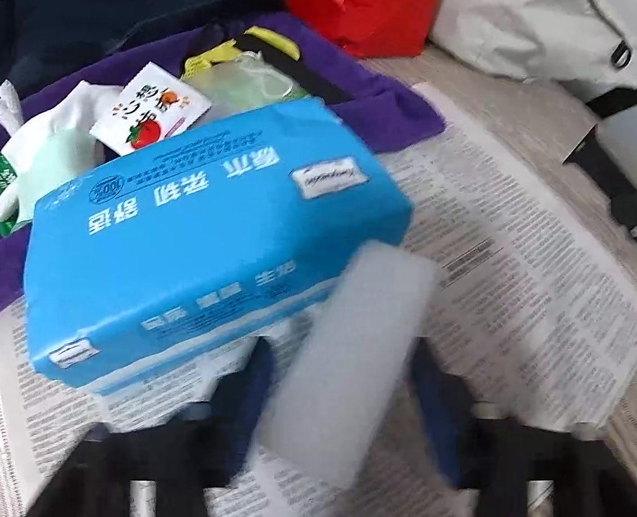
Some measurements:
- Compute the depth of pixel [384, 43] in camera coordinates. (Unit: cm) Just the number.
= 29.3
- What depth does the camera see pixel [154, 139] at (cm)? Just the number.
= 18.7
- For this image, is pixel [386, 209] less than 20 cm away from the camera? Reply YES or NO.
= YES
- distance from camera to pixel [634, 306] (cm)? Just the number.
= 15.3
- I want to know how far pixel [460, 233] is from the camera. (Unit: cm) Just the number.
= 18.6
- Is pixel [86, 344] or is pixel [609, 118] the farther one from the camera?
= pixel [609, 118]
